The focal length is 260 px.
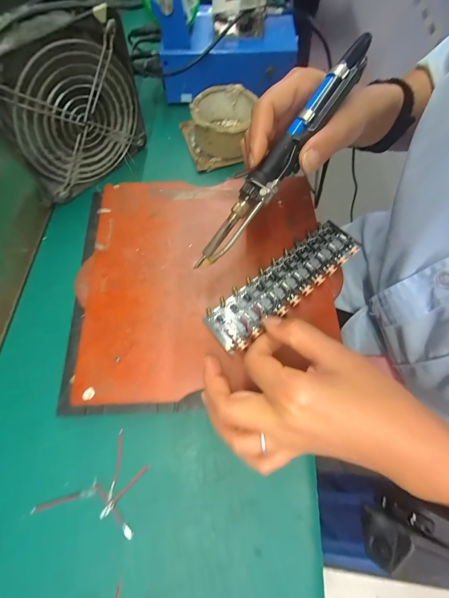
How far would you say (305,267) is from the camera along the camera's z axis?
25.4cm

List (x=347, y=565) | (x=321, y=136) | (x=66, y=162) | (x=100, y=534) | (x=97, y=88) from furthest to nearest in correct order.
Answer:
(x=347, y=565)
(x=66, y=162)
(x=97, y=88)
(x=100, y=534)
(x=321, y=136)

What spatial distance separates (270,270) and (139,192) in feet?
0.55

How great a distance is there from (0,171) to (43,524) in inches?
17.03

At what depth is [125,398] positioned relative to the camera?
216mm

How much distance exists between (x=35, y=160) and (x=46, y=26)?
0.11 metres

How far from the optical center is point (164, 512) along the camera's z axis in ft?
0.73

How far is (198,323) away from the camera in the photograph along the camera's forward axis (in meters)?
0.24

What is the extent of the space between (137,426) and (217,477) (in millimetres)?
81

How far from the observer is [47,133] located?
24.3 cm

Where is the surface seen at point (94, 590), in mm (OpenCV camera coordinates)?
(-98, 216, 203)

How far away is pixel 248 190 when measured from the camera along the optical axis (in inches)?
7.99

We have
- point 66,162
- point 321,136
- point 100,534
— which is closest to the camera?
point 321,136

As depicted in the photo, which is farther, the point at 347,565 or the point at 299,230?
the point at 347,565

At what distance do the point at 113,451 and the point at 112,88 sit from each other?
0.36 m

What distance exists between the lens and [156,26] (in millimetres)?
351

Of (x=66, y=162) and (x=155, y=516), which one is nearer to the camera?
(x=155, y=516)

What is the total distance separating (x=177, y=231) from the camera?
0.27 metres

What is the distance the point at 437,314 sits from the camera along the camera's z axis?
8.69 inches

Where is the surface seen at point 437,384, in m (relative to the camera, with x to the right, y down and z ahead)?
(0.177, 0.070, 0.236)

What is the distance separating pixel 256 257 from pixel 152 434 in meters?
0.19

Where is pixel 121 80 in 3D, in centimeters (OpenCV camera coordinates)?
(-11.1, -23.5, 26.2)
